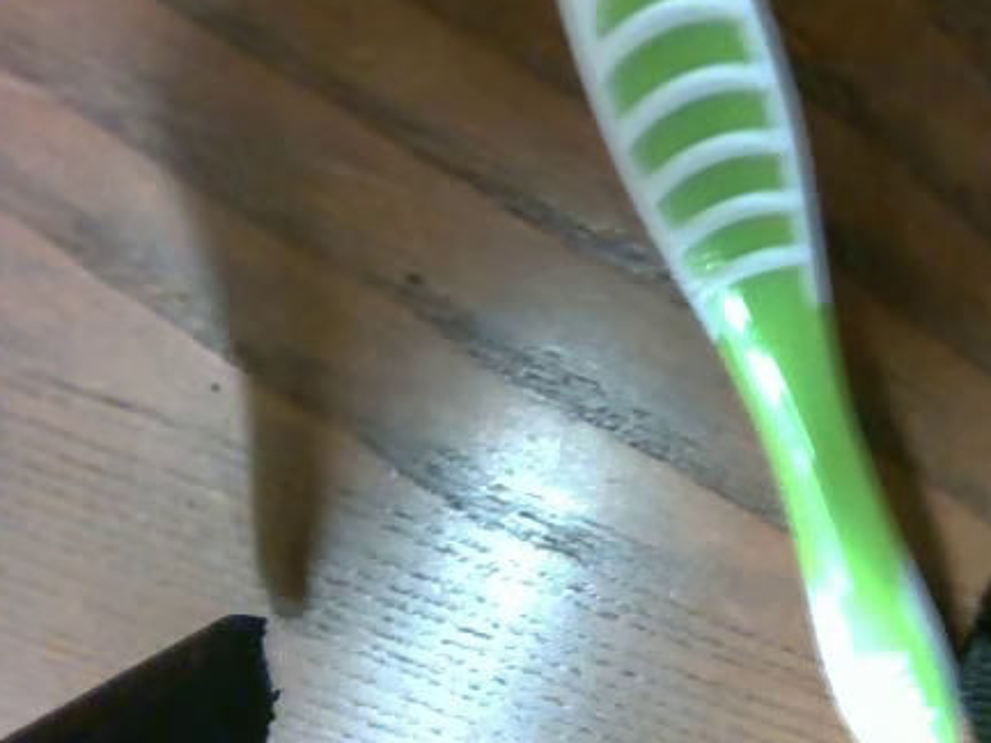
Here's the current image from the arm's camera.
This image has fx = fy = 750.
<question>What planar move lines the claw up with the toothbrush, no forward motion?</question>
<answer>To center the toothbrush on the tool axis, the gripper moves 7 mm to the right and 68 mm up.</answer>
